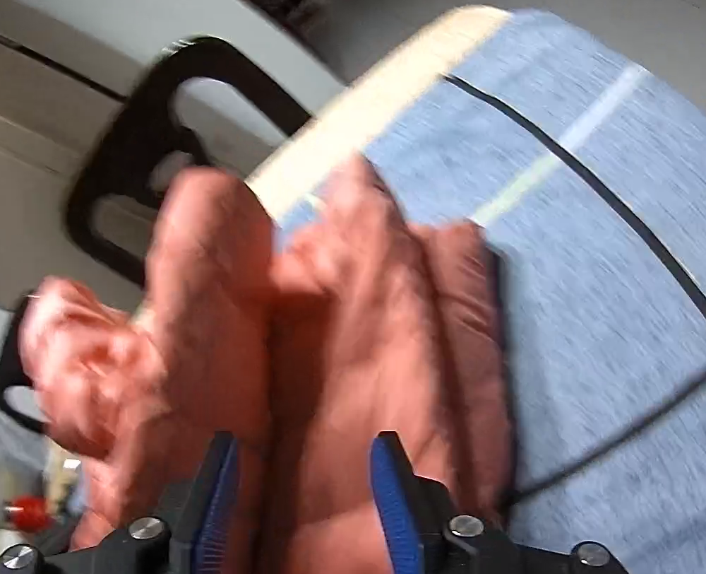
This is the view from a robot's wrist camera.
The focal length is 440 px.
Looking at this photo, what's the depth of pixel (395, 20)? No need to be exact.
Approximately 188 cm.
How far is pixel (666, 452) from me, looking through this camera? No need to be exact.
Approximately 15 cm.
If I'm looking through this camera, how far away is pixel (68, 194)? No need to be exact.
Approximately 52 cm.
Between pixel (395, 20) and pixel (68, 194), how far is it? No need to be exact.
Approximately 192 cm.
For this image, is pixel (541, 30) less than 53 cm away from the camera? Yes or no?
Yes.
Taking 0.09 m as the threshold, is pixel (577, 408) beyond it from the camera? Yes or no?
Yes.
